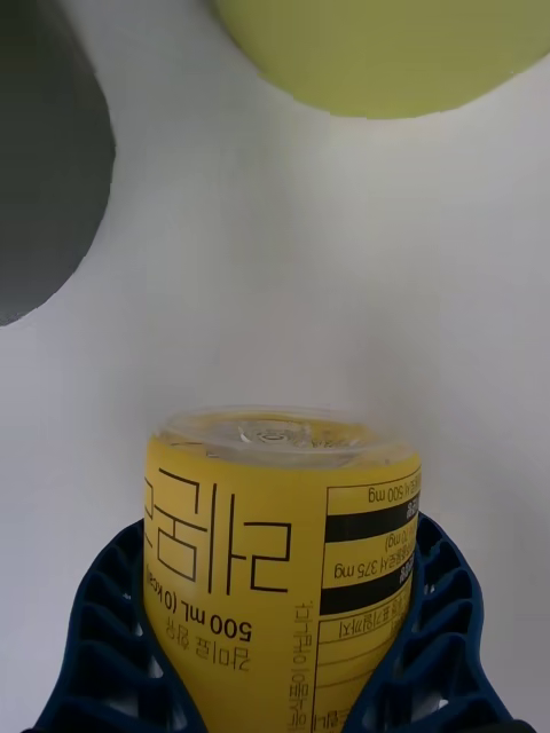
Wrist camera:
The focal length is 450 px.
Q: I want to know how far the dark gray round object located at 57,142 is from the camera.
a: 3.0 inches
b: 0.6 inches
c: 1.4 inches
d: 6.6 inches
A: d
